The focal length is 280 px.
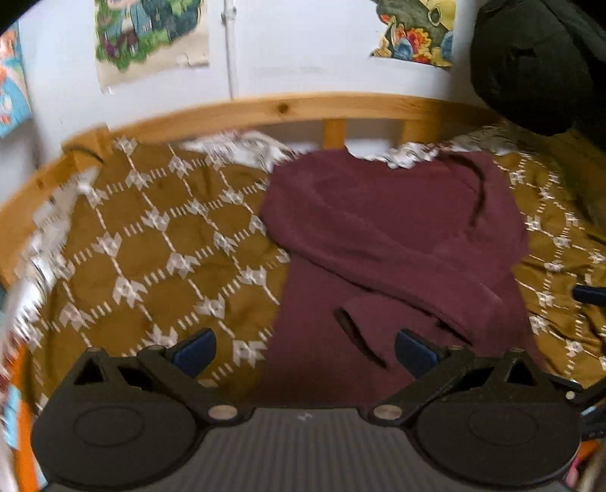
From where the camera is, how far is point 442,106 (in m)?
0.536

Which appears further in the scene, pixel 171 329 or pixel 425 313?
pixel 425 313

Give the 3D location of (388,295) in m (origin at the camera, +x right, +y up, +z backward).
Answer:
(0.100, -0.039, -0.331)

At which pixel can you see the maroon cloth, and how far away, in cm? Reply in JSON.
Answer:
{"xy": [378, 235], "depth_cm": 39.3}

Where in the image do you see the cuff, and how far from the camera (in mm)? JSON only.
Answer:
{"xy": [358, 333], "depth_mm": 302}

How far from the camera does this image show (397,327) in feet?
0.975

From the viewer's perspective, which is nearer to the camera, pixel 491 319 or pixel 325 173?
pixel 491 319

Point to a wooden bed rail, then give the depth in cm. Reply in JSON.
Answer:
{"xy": [280, 110], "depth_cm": 49.7}

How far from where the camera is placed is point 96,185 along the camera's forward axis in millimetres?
293

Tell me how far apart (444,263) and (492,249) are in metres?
0.119

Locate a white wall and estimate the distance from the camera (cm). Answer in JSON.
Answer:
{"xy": [303, 56], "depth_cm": 48.1}

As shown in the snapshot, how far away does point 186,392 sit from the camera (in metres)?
0.065

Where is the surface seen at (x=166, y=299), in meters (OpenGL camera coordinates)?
(-0.153, -0.040, -0.282)

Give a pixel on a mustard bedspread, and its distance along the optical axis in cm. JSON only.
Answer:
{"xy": [159, 242], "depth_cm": 31.1}

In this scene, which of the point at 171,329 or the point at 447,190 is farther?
the point at 447,190

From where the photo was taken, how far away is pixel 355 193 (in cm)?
43.8

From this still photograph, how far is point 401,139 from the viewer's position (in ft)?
1.924

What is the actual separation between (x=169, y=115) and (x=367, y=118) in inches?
16.61

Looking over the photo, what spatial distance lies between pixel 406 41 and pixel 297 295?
632mm

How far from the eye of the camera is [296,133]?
0.550 metres

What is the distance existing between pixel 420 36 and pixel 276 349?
0.733 metres

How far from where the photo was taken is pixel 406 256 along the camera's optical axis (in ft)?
1.197
